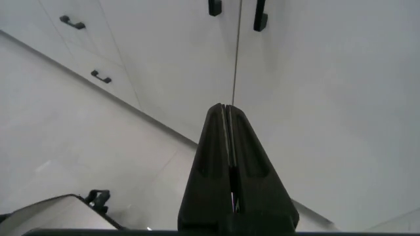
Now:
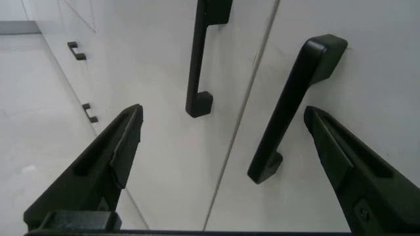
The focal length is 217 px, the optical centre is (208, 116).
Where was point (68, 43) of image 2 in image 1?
[60, 18]
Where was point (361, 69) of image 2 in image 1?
out of view
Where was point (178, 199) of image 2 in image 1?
[211, 87]
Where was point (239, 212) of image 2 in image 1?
[252, 64]
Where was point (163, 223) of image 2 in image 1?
[202, 116]
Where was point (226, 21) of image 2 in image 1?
out of view
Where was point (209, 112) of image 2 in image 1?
[221, 11]
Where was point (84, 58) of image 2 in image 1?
[84, 26]
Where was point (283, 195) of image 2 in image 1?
[271, 37]
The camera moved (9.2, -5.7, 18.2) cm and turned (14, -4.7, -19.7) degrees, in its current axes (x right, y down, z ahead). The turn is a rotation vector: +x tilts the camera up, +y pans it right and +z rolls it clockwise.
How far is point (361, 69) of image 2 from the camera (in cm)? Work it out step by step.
Same point in image 1: out of view, so can't triangulate
Estimated depth ≈ 10.5 cm
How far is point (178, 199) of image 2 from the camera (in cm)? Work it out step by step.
Same point in image 1: (211, 87)
Lens distortion: small
With the camera's turn undone = (211, 87) rotated by (-14, 4.7, 19.7) degrees = (229, 145)
Shift in y = 145 - 199 = -54 px
Pixels from centre = 145 - 116 = 29 px
Depth = (focal length · move down - pixels from centre · move ahead) / shift = (217 · (-5.7) - 29 · 18.2) / (-54) = (-1236.9 - 527.8) / (-54) = -1764.7 / (-54) = 32.7 cm
